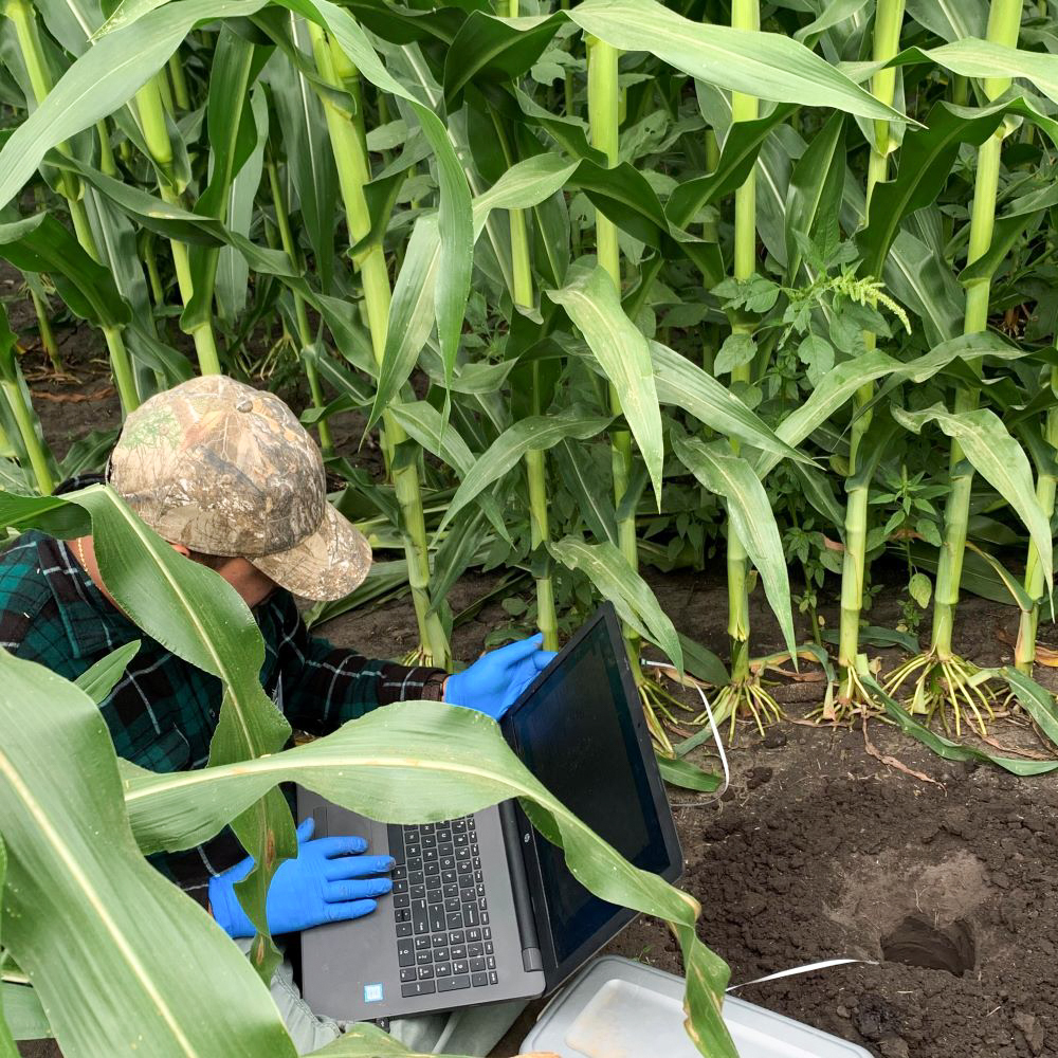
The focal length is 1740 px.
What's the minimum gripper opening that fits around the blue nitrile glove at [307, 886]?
0.1 metres
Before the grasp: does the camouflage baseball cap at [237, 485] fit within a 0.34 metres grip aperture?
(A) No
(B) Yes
(B) Yes
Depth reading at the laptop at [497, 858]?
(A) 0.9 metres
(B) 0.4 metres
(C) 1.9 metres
(C) 1.9 metres
